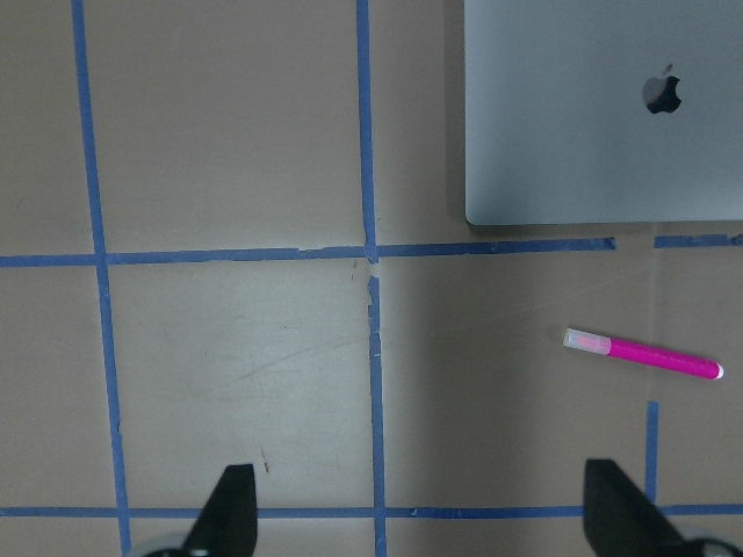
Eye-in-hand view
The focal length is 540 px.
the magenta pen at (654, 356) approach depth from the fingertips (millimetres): 289
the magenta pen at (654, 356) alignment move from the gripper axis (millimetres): 223 right, 38 down
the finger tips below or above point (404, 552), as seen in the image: above
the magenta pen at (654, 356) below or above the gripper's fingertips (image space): above
